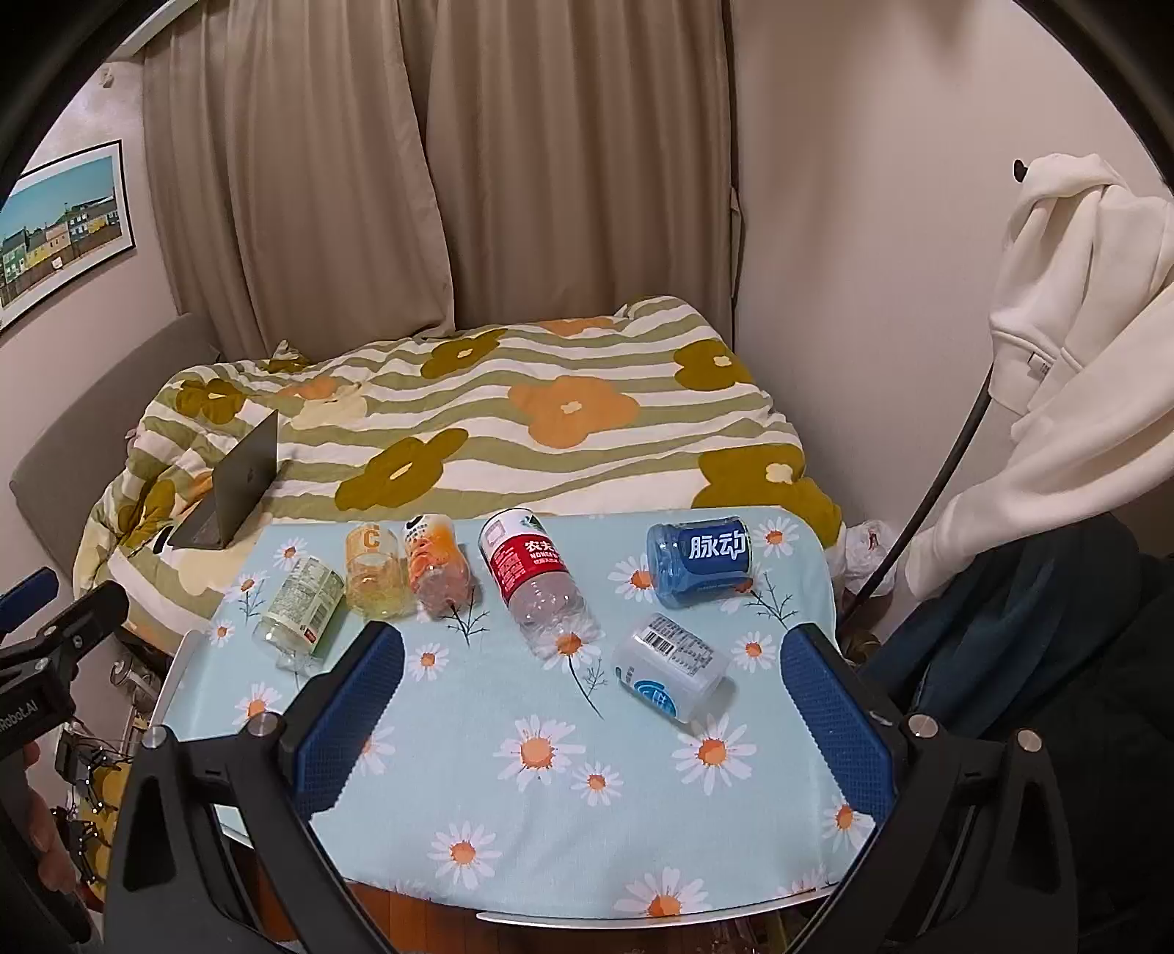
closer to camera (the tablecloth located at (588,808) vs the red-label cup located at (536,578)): tablecloth
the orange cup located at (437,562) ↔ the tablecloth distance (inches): 10
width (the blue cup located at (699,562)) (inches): 4
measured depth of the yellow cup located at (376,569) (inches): 15
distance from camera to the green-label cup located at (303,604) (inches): 14
